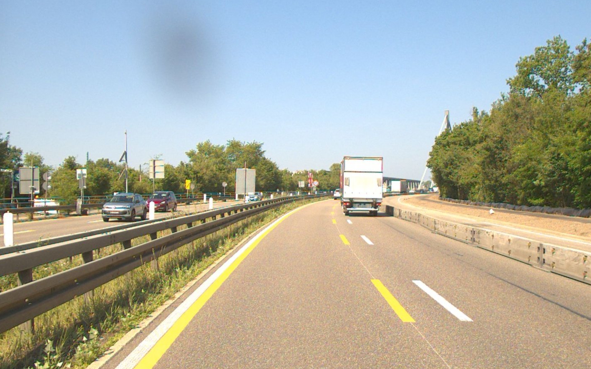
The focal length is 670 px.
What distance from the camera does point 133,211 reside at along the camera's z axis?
138ft

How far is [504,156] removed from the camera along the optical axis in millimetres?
52768

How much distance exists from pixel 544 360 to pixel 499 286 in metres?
4.80

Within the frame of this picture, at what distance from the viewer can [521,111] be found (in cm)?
5419

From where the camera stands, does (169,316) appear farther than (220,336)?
Yes

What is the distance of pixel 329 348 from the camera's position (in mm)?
6633

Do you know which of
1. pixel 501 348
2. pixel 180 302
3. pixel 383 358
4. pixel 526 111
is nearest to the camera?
pixel 383 358

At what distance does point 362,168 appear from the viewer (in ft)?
127

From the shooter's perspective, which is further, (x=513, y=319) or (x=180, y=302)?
(x=180, y=302)

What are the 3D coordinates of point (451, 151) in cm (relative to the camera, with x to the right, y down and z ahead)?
(1848, -375, 7926)

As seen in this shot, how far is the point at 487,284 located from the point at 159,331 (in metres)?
6.07

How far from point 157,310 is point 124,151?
6868 centimetres

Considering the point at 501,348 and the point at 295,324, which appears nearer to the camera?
the point at 501,348

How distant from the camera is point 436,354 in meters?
6.35

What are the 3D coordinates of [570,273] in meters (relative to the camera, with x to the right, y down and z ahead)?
(5.15, 1.59, 12.52)

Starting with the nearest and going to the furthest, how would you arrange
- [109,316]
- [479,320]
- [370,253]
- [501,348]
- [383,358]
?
[383,358]
[501,348]
[109,316]
[479,320]
[370,253]

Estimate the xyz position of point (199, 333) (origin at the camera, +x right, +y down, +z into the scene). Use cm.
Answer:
(-104, 153, 725)

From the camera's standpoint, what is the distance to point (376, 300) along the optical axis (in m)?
9.42

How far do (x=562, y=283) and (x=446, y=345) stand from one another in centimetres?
542

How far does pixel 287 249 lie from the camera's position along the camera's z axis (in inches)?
674

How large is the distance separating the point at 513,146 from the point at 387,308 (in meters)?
46.0

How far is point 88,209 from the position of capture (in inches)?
2103

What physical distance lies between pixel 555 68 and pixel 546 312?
7290 centimetres
